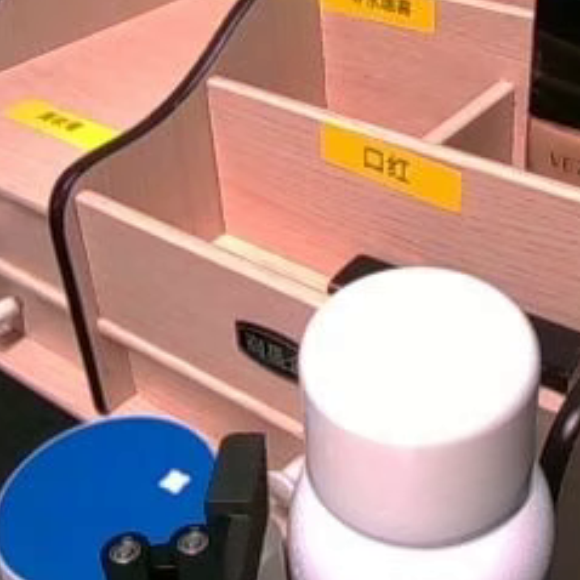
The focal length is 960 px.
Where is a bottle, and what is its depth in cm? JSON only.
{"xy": [418, 522], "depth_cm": 13.3}
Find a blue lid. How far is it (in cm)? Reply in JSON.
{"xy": [117, 474], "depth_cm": 23.2}
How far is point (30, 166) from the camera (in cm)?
30.9
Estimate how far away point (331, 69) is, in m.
0.36
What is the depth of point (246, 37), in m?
0.32
